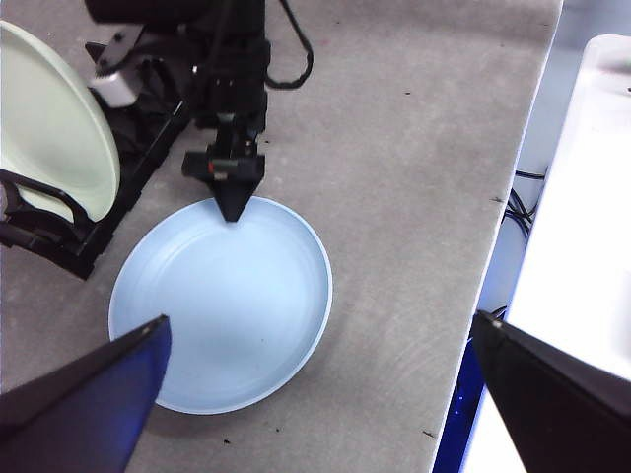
forward gap from the jaw tips along the gripper's axis to the blue plate at (242, 288): 0.259m
L/R of the blue plate at (242, 288) w.r.t. gripper: Left
